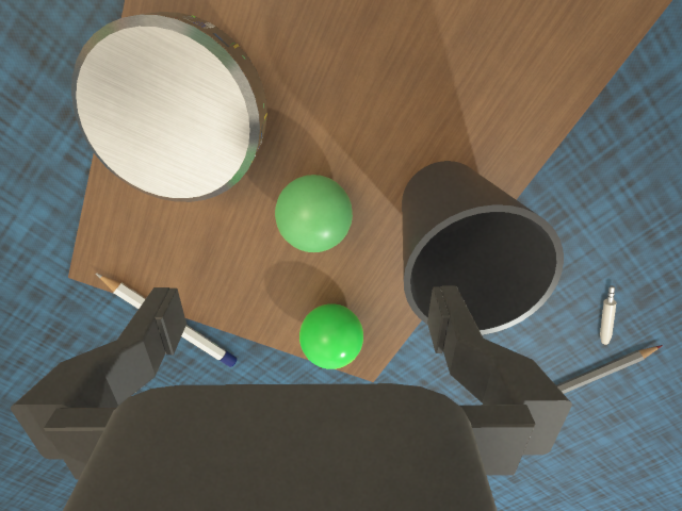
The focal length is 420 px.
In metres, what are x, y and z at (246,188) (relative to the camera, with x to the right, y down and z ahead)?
(-0.056, -0.039, 0.250)

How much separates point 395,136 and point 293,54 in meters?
0.07

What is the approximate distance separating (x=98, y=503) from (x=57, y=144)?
0.23m

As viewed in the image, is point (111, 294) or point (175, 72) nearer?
point (175, 72)

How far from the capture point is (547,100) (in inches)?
8.92

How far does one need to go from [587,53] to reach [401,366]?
237 mm

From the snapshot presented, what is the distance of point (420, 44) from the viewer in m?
0.21

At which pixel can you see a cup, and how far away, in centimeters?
(476, 247), 24.4 centimeters

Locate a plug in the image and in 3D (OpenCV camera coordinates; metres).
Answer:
(607,316), at (0.189, 0.043, 0.301)

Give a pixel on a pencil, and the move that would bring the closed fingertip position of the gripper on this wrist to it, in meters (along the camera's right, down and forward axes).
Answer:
(189, 331), offset (-0.096, 0.037, 0.157)

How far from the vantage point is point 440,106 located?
22.7cm

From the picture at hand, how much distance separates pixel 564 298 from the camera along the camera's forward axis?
30.1cm

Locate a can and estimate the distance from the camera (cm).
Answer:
[169, 104], 19.1 cm

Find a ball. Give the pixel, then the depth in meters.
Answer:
[313,213], 0.215 meters

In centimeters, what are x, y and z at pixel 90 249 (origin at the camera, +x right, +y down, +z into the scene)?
(-16.0, -0.4, 27.1)

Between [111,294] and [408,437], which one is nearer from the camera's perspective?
[408,437]

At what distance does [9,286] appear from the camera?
287 millimetres

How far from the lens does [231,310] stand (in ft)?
0.98

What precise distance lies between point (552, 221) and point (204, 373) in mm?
275

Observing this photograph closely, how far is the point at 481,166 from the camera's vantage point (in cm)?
24.5

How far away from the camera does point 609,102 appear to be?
0.23 metres
